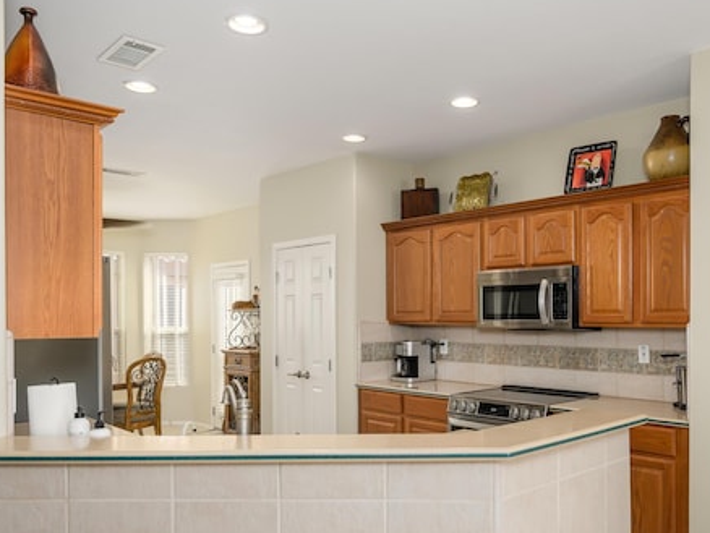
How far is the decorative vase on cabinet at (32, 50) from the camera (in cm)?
222.3
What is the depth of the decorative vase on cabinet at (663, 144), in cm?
360.9
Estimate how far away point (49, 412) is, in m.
2.19
